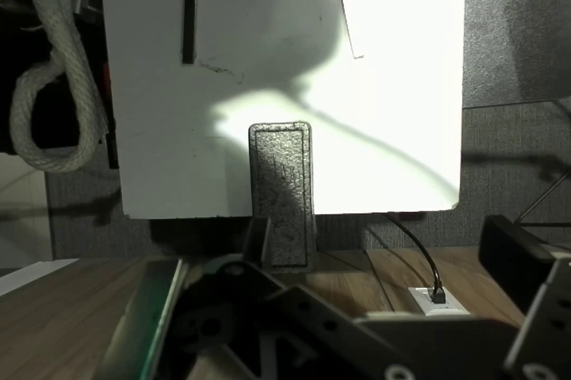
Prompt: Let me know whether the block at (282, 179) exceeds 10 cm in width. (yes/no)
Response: no

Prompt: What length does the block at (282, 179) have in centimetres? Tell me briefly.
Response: 12.7 cm, roughly.

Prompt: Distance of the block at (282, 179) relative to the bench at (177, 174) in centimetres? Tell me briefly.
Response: About 9.6 cm, straight-line.

